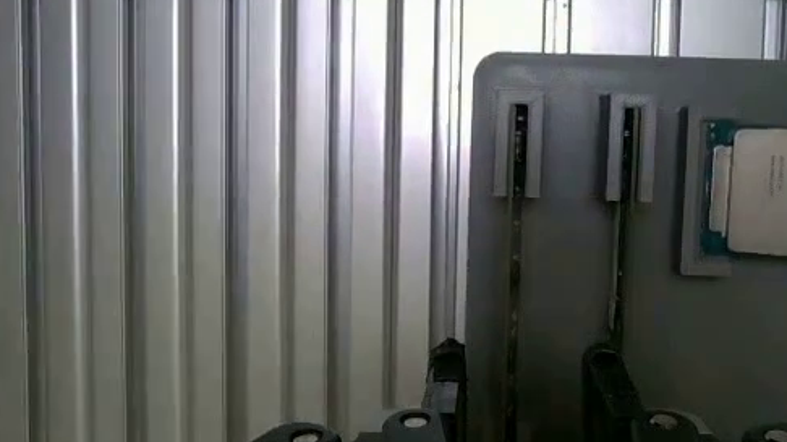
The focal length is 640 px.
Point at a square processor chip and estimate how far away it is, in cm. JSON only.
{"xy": [784, 187], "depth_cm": 20.9}
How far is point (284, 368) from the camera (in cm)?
24.4
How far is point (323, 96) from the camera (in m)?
0.239
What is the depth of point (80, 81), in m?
0.243
